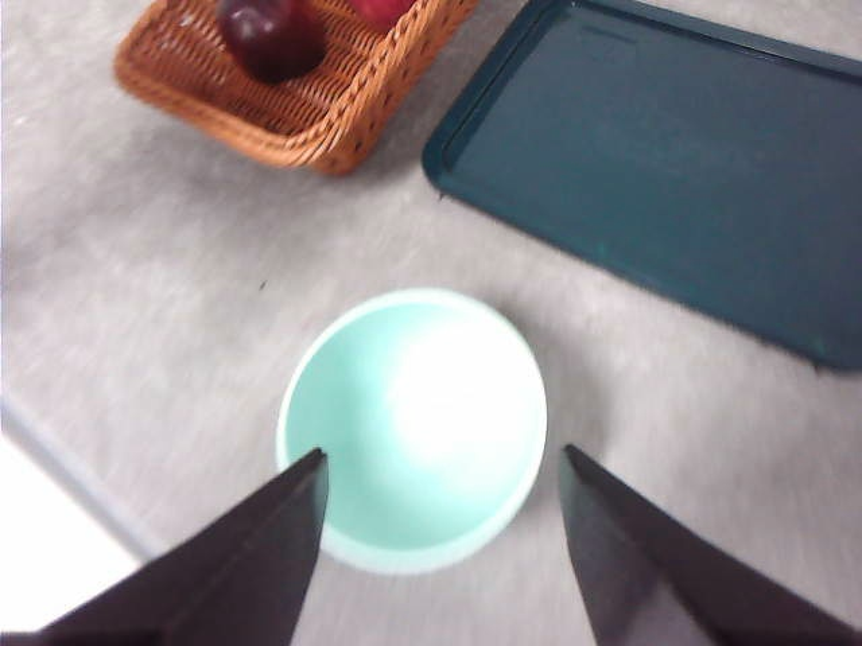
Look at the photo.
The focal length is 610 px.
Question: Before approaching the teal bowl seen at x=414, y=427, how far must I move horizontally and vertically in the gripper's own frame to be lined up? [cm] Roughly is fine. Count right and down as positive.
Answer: -1, 9

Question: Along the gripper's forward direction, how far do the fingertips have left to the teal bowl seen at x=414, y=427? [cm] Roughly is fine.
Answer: 17

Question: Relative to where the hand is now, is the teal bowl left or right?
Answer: left

